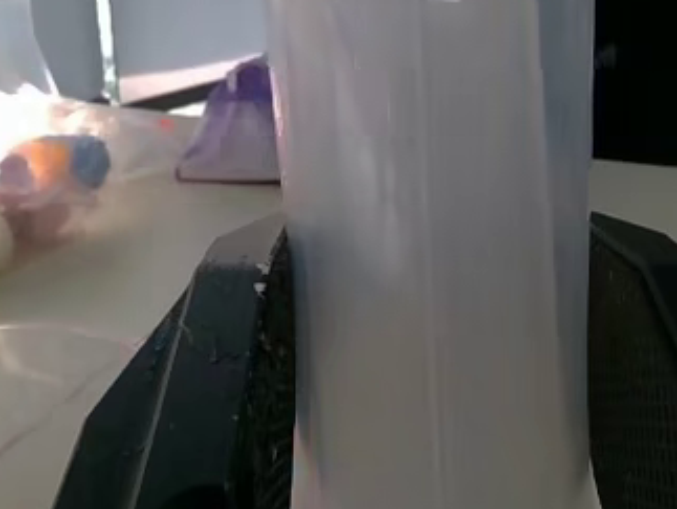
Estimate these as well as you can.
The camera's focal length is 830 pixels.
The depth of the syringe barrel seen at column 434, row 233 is 3.2 in.
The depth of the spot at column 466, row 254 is 3.2 in.
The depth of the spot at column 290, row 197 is 3.6 in.
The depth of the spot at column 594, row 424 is 3.6 in.
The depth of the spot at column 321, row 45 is 3.3 in.
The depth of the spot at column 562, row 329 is 3.4 in.
